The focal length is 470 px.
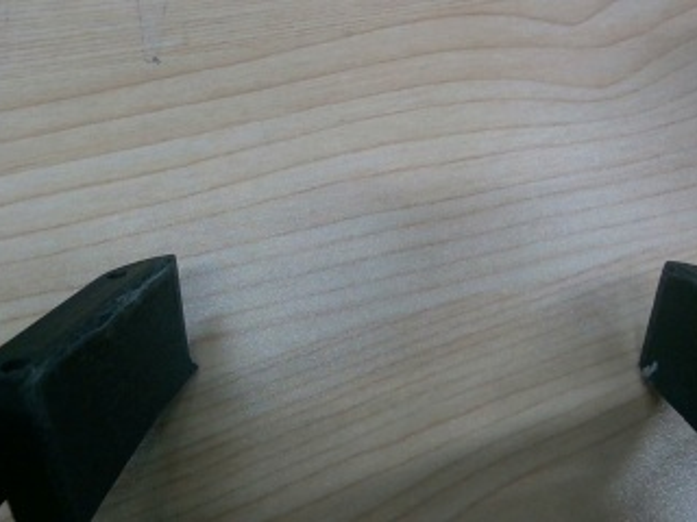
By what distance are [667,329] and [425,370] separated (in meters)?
0.046

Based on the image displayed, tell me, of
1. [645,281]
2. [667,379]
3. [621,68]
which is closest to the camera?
[667,379]

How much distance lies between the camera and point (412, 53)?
5.18 inches

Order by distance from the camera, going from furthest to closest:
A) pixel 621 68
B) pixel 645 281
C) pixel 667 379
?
pixel 621 68 → pixel 645 281 → pixel 667 379

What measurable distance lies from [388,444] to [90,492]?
54mm

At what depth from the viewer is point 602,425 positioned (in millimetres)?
97

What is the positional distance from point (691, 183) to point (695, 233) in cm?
1.4

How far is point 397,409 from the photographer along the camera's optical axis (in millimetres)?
99

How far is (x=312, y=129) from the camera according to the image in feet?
0.404

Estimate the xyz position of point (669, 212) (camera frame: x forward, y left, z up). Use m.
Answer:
(0.112, -0.079, 0.012)

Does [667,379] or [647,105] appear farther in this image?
[647,105]

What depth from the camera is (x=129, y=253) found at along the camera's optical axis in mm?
112

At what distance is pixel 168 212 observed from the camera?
11.6 cm

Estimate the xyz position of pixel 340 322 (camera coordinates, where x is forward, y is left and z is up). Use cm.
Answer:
(10.5, 0.2, -1.4)

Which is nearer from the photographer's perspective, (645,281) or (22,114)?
(645,281)

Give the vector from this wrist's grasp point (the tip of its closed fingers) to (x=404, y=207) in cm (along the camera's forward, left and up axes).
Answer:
(0.1, 0.1, 2.0)

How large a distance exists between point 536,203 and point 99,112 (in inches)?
4.55

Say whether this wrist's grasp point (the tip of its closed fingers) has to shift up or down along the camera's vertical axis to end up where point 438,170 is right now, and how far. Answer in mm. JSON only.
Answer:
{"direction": "up", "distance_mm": 30}

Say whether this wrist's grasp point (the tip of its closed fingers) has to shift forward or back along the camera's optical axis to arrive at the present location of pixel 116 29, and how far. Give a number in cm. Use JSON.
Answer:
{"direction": "forward", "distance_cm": 2.6}

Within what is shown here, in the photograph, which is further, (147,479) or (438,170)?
(438,170)

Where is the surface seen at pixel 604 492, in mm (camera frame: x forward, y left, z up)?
(93, -52, -47)

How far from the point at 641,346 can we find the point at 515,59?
3.25 inches

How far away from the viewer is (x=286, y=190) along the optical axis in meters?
0.117

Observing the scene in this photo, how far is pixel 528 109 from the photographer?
123 mm

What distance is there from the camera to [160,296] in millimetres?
78

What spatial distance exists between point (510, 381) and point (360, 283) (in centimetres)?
3.9

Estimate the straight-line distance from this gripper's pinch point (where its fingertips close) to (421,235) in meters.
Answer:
0.014
